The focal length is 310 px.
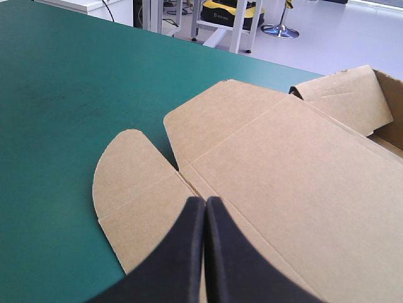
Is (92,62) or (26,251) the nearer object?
(26,251)

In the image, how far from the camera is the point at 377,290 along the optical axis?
0.252 m

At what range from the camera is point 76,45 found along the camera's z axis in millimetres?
688

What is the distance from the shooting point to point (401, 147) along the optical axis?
50.4 cm

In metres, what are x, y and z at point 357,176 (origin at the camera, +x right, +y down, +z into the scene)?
(0.158, 0.041, 0.317)

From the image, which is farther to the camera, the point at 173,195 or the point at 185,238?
the point at 173,195

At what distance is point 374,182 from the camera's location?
0.309m

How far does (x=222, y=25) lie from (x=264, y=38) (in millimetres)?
672

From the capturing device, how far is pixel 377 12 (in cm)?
433.5

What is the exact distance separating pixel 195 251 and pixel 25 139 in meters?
0.409

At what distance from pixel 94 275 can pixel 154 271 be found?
245mm

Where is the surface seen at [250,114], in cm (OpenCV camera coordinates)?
(6.6, -2.9, 41.0)

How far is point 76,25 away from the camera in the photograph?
31.05 inches

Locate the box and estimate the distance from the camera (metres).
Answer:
(283, 183), 0.331 metres

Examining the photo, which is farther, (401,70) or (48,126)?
(401,70)

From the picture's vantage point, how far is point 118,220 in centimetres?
32.5

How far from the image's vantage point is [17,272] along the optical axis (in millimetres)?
276
